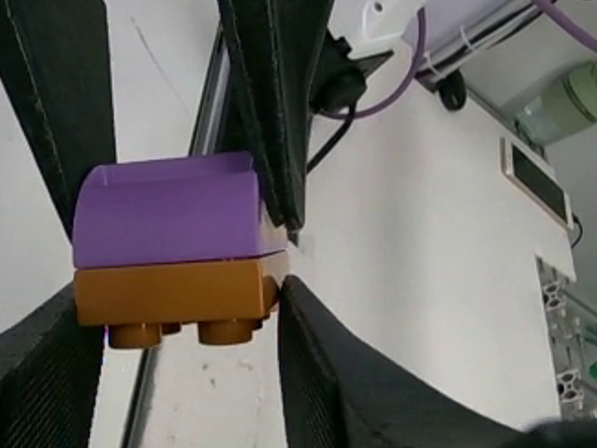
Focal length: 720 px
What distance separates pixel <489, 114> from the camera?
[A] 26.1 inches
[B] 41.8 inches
B
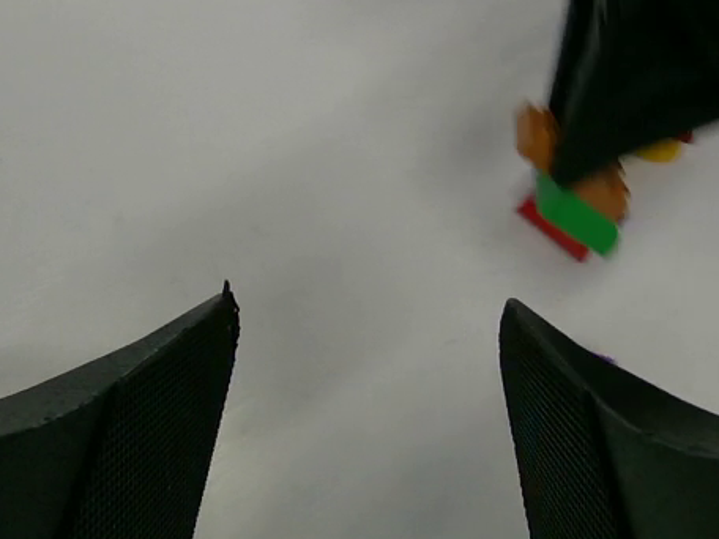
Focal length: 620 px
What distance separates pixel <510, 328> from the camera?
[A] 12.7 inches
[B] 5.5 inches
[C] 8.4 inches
B
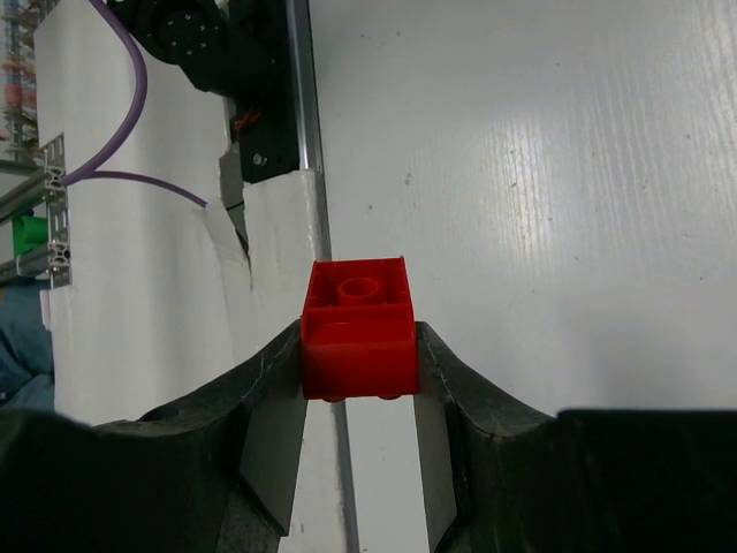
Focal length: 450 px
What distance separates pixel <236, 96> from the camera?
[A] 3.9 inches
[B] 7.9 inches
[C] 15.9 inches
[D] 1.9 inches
C
